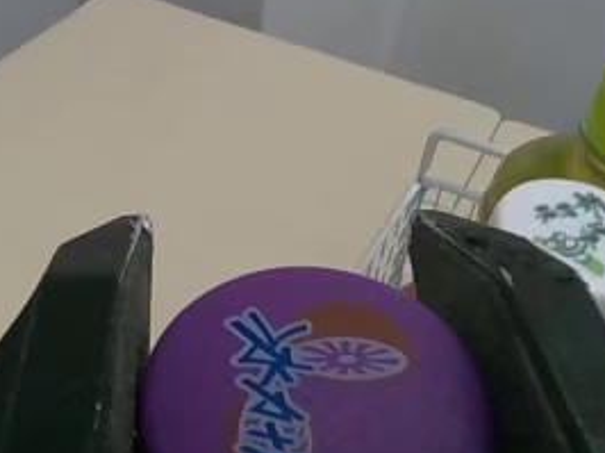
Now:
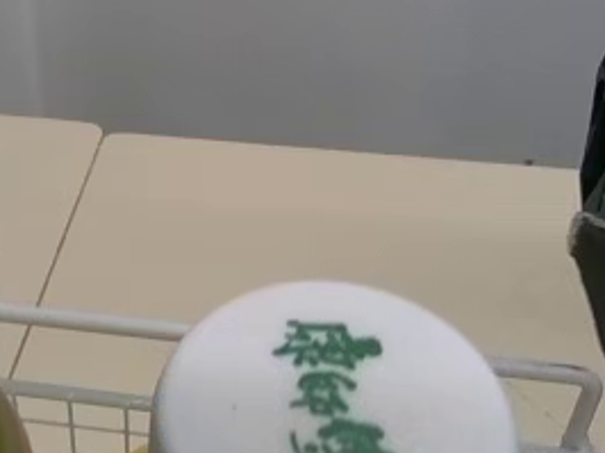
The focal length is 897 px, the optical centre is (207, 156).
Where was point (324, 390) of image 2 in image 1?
moved
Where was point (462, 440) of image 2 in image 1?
moved
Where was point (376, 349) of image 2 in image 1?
moved
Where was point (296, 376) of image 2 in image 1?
moved
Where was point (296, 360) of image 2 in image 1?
moved
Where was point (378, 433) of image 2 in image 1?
moved
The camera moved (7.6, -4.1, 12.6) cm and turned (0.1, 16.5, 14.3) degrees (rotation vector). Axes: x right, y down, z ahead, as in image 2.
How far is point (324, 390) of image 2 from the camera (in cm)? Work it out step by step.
Same point in image 1: it moved, so can't triangulate
Depth by eye ≈ 7.6 cm
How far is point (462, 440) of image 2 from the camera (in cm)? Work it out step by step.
Same point in image 1: it moved, so can't triangulate
Depth by eye ≈ 7.1 cm
